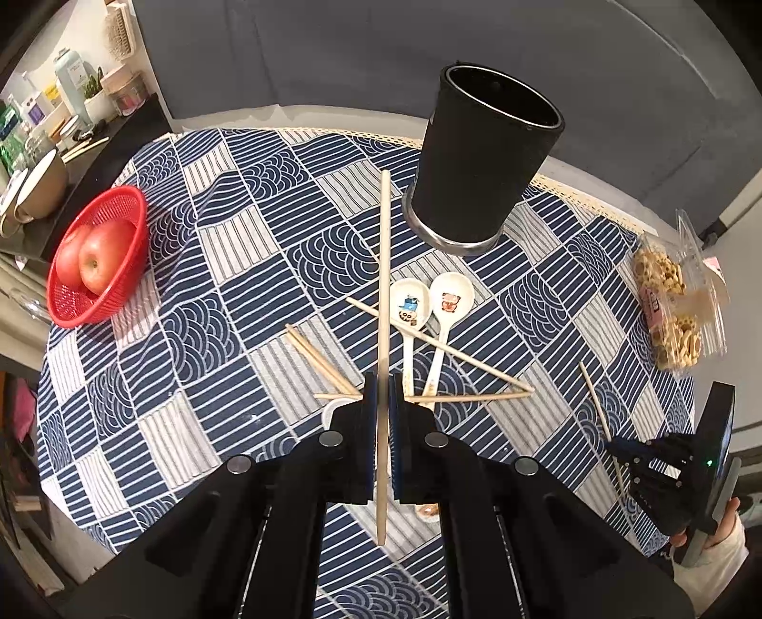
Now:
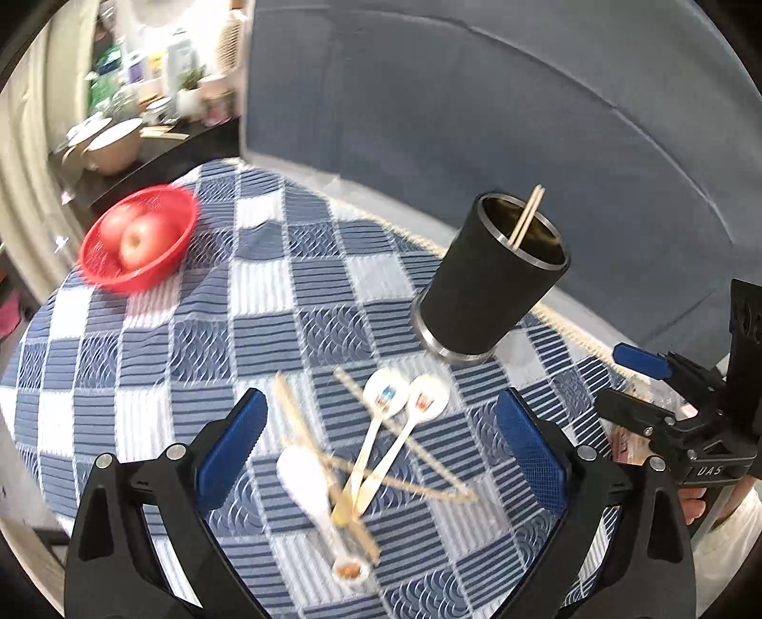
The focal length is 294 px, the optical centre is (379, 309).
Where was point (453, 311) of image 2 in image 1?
[451, 196]
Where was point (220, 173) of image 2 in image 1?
[155, 153]
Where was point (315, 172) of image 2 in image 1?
[252, 110]
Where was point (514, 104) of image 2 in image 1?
out of view
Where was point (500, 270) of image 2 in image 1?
[494, 139]
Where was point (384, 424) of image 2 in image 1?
[417, 338]
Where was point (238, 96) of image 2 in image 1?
[146, 75]
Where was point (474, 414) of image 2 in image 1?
[504, 300]
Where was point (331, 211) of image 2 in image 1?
[283, 141]
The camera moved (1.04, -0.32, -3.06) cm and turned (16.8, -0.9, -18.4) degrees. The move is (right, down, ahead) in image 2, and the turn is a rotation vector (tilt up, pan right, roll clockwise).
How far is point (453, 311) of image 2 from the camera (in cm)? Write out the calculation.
In image 1: (451, 196)
Lens distortion: too large to triangulate
Depth ≈ 27.9 cm
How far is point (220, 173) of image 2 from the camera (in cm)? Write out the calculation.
In image 1: (155, 153)
Lens distortion: too large to triangulate
Depth ≈ 41.8 cm
